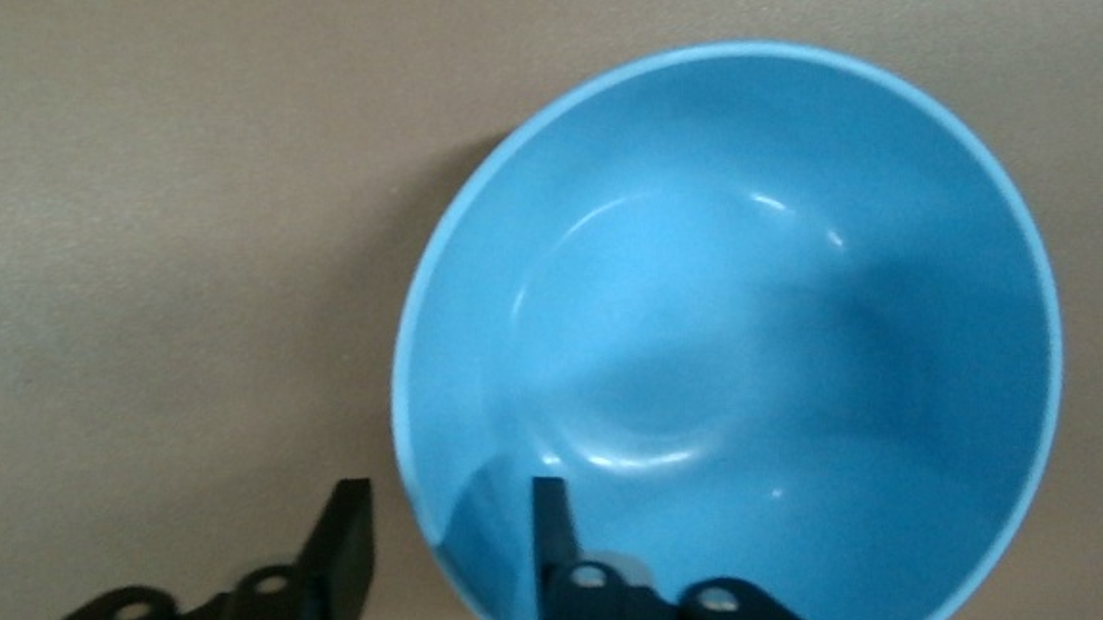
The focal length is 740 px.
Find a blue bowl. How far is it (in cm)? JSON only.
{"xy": [741, 350], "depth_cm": 19.5}
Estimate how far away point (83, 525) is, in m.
0.188
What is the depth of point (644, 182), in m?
0.184
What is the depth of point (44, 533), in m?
0.187
